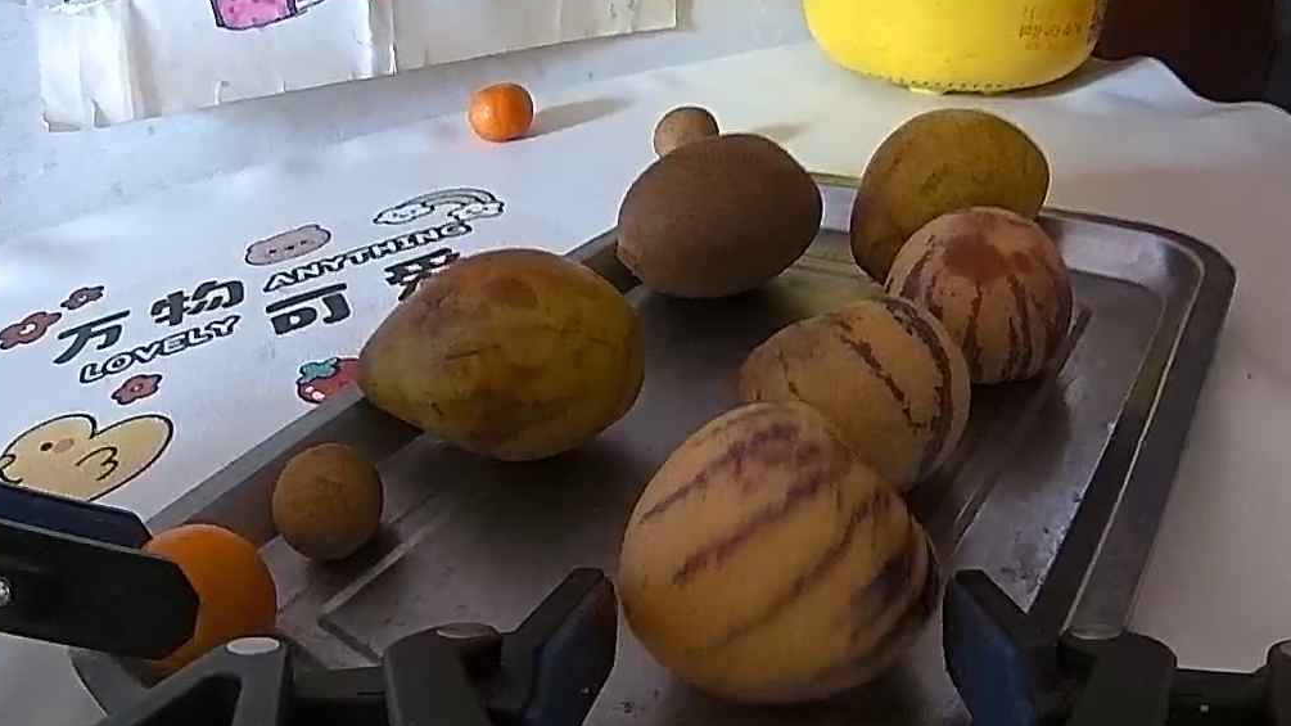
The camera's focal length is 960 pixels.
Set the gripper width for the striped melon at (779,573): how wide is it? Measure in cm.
~4 cm
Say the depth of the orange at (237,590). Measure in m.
~0.16 m
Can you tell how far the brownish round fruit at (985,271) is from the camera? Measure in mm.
~236 mm
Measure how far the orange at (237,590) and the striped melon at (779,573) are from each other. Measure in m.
~0.12 m
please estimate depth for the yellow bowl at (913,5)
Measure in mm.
~451 mm
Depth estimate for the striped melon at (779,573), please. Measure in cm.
~12 cm
